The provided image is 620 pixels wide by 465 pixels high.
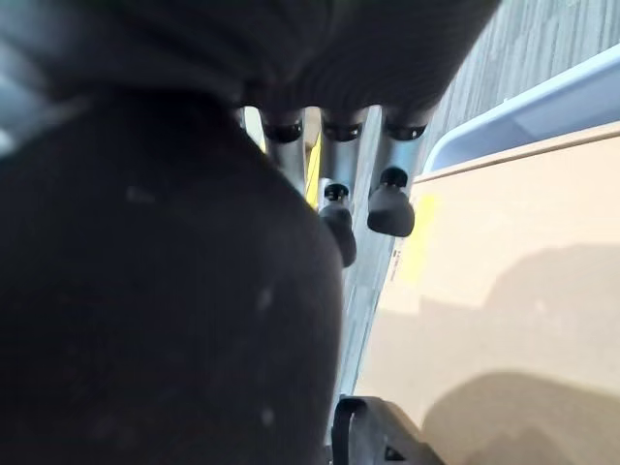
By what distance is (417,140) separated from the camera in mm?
118

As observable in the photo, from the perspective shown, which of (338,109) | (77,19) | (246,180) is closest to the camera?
(77,19)

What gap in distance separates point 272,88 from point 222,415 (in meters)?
0.073

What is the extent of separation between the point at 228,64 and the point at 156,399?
64 millimetres

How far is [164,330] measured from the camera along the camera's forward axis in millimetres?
56

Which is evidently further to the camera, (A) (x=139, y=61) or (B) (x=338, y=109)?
(B) (x=338, y=109)

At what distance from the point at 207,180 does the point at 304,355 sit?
0.044 metres

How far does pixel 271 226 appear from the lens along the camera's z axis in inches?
2.68

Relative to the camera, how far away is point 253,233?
0.214 ft

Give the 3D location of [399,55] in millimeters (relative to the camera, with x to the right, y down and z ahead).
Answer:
(24, -44, 71)

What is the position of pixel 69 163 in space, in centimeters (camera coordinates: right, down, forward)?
(-3.8, -1.4, 5.2)

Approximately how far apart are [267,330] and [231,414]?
0.017 m

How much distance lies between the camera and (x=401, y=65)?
0.074 metres

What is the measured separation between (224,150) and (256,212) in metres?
0.014

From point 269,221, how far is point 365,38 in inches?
1.73

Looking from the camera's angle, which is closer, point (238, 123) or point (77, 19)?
point (77, 19)

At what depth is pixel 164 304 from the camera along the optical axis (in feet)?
0.185

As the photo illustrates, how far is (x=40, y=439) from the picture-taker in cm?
4.8

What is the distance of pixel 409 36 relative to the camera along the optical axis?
0.215 ft

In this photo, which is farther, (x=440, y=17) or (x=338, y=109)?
(x=338, y=109)

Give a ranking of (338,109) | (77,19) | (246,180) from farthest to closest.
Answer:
(338,109) → (246,180) → (77,19)

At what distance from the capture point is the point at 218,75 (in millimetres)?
61

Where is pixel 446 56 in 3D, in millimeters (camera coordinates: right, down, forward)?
(36, -45, 72)
